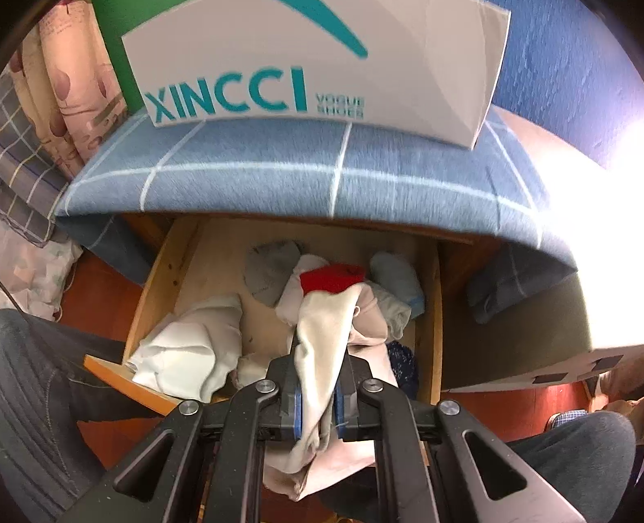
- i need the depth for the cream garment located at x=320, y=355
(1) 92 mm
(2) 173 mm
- 1
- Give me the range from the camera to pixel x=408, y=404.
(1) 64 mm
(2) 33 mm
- 1
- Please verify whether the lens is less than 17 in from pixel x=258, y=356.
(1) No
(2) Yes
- 2
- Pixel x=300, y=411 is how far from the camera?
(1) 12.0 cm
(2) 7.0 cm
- 2
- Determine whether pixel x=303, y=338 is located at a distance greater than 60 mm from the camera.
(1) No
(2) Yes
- 2
